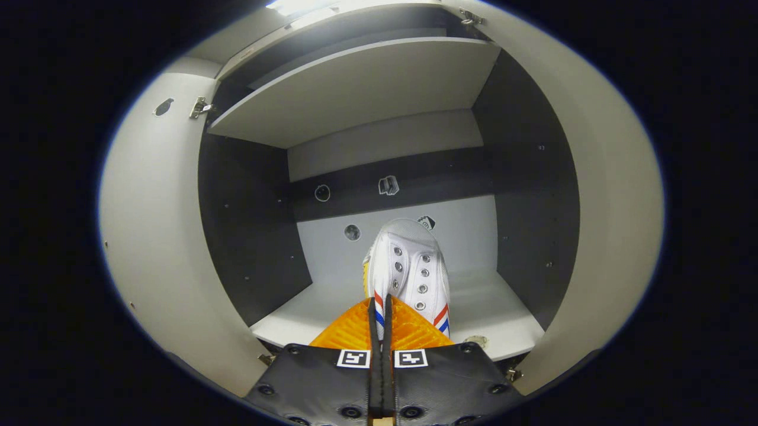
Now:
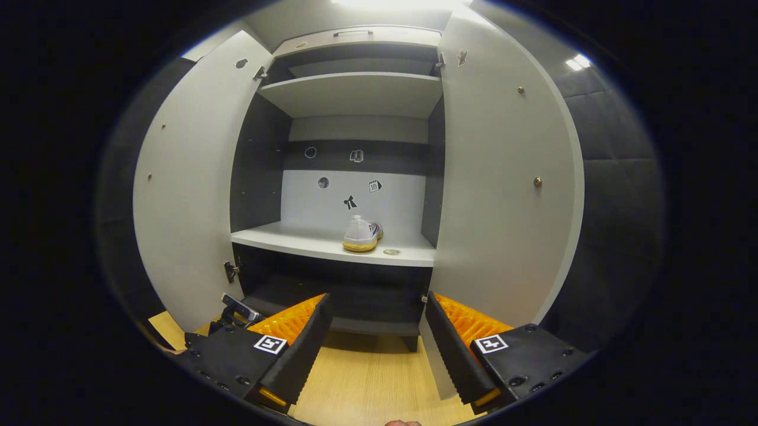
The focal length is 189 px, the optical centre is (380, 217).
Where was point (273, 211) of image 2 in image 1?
[298, 278]
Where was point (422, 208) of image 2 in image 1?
[497, 242]
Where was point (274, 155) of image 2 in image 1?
[276, 208]
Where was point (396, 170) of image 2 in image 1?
[452, 195]
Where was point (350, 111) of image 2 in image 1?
[358, 120]
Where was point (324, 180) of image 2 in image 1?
[352, 228]
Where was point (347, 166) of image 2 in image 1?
[378, 203]
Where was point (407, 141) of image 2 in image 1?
[455, 148]
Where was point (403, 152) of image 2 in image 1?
[455, 166]
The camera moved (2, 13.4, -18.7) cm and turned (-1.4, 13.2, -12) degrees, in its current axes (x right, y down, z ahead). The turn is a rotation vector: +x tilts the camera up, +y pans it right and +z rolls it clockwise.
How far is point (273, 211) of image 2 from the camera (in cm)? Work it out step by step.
Same point in image 1: (298, 278)
Lens distortion: too large to triangulate
Estimated depth ~ 56.7 cm
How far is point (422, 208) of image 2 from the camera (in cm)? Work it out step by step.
Same point in image 1: (497, 242)
Lens distortion: too large to triangulate
Estimated depth ~ 61.2 cm
